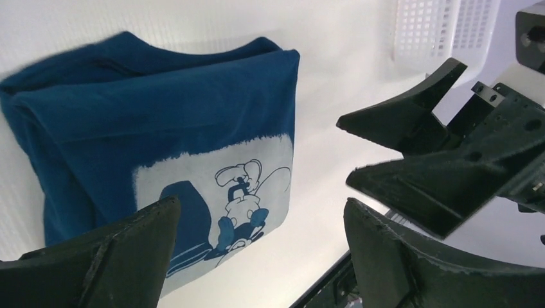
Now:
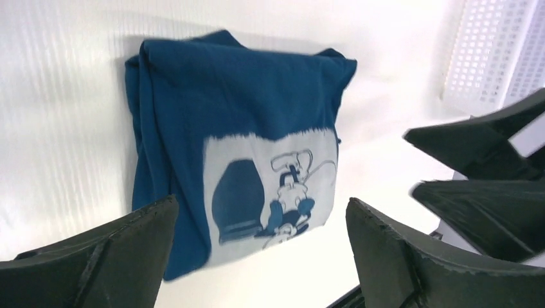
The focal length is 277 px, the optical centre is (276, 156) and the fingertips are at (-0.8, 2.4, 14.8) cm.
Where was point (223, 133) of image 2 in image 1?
[153, 160]
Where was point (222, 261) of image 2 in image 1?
[174, 287]
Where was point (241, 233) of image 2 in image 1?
[189, 259]
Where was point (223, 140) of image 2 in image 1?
[153, 167]
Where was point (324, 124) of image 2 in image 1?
[272, 131]
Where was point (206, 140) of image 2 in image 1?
[135, 172]
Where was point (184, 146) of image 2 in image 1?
[108, 184]
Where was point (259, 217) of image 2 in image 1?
[208, 237]
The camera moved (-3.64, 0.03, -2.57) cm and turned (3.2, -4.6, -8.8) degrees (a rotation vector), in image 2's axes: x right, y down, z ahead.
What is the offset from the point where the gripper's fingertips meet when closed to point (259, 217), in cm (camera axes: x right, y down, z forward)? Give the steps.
Match in image 1: (208, 237)
Lens distortion: small
Corrected for the turn = (208, 237) rotated by (-3.2, 4.6, 8.8) degrees = (217, 243)
Shift in x = 217 - 259 = -42 px
Pixels from centre = 217 - 276 = -59 px
Depth = (focal length * move right - pixels from centre * move ahead) / shift = (277 * (-3.64) - (-59) * (-2.57)) / (-42) = (-1008.28 - 151.63) / (-42) = -1159.91 / (-42) = 27.6 cm
Right of the camera = (x - centre x) * depth / focal length = (259 - 276) * 27.6 / 277 = -1.7 cm
Down from the camera = (y - centre y) * depth / focal length = (217 - 156) * 27.6 / 277 = 6.1 cm
From the fingertips = (right, down, depth) - fingertips = (-1.7, 6.1, 27.6) - (-0.8, 2.4, 14.8) = (-0.9, 3.7, 12.8) cm
Between the fingers? no
